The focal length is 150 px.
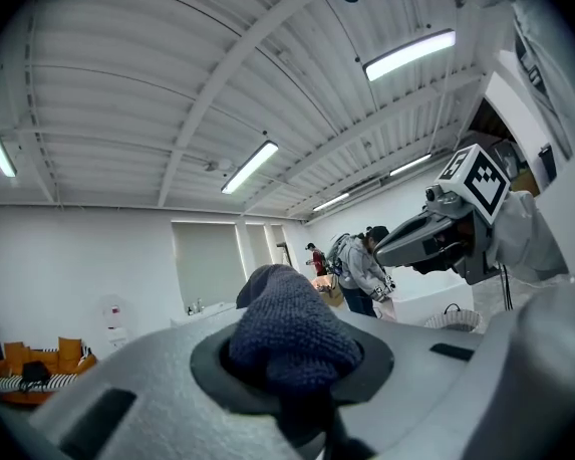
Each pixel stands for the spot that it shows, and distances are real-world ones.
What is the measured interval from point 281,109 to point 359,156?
2082 millimetres

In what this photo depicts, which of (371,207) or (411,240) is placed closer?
(411,240)

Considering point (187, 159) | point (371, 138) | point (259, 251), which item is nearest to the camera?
point (187, 159)

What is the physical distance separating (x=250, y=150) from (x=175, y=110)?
1100 millimetres

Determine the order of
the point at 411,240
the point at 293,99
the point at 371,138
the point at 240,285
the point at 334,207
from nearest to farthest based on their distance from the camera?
1. the point at 411,240
2. the point at 293,99
3. the point at 371,138
4. the point at 240,285
5. the point at 334,207

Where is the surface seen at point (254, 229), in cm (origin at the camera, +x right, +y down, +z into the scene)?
(-89.3, -1.4, 402.8)

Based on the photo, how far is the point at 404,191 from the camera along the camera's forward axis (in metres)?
3.70

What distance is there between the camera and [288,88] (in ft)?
4.08

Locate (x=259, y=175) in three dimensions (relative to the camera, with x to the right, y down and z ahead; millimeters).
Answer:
(-510, -998, 2643)

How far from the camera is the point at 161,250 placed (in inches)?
82.43

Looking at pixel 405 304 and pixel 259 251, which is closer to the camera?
pixel 405 304

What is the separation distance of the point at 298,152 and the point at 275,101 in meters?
1.01

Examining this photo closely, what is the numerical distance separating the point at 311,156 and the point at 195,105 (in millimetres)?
1873

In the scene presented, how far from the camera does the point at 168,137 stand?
128.9cm

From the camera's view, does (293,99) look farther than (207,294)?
No

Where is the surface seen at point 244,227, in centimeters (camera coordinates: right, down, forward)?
(-108.2, -6.3, 371.7)

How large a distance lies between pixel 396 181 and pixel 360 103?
3.00 meters

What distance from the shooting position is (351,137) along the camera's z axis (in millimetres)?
1993

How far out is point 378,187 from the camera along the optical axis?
393.3 centimetres

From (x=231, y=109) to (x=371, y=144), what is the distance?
2546mm

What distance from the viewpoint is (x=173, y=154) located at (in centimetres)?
140.2

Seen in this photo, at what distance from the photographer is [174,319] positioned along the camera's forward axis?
6.011ft

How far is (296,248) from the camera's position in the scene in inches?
188.12
